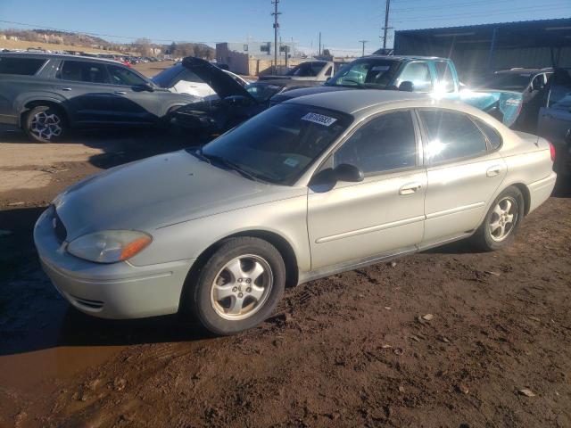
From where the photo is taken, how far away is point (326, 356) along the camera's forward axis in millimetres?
2877

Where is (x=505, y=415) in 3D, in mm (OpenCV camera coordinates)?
(1214, 1115, 2434)

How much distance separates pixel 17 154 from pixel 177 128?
3047mm

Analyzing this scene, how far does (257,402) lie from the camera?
2.46 meters

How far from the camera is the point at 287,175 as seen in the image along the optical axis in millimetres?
3299

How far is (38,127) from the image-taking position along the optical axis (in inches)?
349

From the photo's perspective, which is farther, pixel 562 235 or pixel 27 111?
pixel 27 111

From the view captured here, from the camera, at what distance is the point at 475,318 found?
134 inches

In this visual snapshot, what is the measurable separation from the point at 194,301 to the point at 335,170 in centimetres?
136

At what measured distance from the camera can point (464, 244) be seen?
4723 millimetres

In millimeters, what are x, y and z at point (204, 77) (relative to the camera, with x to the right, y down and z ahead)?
(-1622, -2752, 8859)

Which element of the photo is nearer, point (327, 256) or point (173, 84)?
point (327, 256)

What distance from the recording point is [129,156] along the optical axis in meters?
8.09

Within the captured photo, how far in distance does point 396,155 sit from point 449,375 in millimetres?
1763

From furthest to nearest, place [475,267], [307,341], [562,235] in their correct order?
[562,235]
[475,267]
[307,341]

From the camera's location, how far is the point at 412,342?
3.06 m

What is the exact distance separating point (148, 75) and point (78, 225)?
33023 mm

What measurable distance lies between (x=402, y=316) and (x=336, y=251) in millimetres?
708

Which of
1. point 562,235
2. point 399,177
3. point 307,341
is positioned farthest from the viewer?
point 562,235

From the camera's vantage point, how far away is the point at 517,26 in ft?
61.3

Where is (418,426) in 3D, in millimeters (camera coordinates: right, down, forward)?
(707, 1127, 2336)

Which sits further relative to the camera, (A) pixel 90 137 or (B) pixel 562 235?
(A) pixel 90 137

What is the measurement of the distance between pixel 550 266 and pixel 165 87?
362 inches
